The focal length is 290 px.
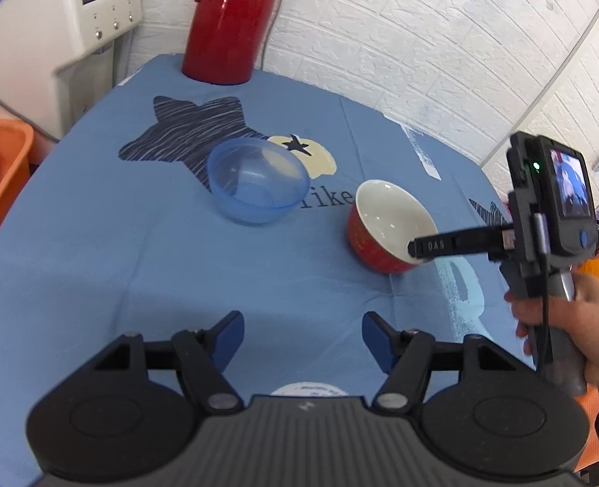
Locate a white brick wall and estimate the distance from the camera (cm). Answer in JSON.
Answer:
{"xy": [435, 59], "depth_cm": 49.4}

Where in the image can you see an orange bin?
(5, 163)

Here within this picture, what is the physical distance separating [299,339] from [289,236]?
0.107 metres

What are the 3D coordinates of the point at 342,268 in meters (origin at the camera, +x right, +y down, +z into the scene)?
(0.044, 0.026, 0.296)

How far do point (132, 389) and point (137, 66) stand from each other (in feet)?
2.281

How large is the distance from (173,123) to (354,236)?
275mm

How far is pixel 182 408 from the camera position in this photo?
0.053m

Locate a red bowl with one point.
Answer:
[381,229]

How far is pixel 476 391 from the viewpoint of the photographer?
5.5 centimetres

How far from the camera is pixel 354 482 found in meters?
0.036

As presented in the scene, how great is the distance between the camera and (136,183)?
0.264m

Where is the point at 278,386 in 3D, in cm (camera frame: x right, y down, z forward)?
(-1.7, 11.1, 20.5)

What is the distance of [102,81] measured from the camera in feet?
1.480

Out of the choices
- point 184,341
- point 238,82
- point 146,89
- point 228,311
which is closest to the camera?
point 184,341

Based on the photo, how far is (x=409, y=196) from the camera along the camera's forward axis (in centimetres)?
31.5

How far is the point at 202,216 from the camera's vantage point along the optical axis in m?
0.272

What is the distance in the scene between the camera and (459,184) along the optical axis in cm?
54.6

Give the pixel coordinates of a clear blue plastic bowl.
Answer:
[258, 180]

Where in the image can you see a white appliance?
(87, 28)

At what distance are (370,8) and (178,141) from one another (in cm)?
45.6

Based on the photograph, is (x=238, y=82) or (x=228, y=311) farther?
(x=238, y=82)

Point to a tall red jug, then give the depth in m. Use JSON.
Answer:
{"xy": [226, 35], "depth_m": 0.380}

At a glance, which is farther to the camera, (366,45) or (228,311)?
(366,45)
